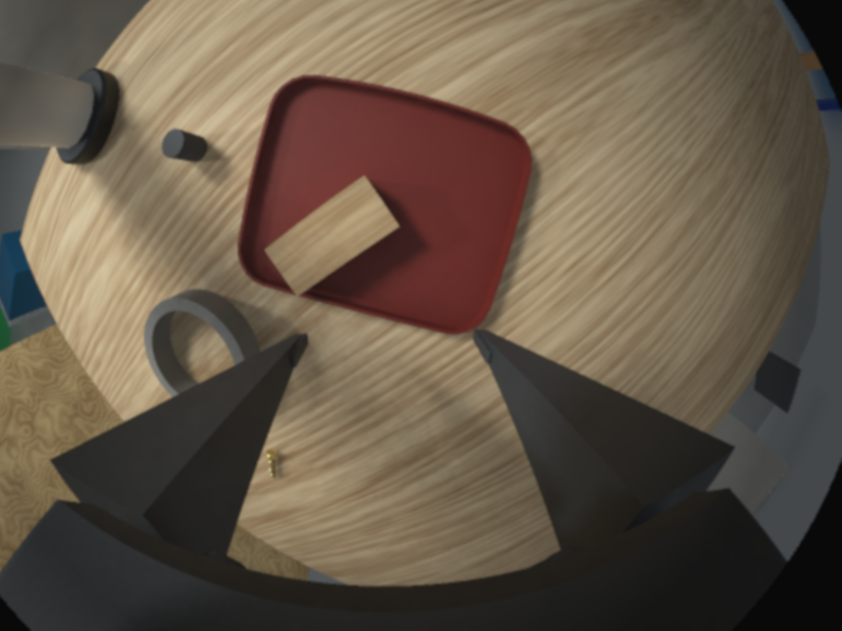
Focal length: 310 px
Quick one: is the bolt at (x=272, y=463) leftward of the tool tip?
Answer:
yep
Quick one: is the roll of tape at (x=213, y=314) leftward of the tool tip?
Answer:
yep
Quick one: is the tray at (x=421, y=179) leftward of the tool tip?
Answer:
nope
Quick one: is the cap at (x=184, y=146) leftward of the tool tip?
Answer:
yep
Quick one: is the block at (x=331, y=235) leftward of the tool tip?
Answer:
yep
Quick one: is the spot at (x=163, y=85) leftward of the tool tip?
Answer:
yep
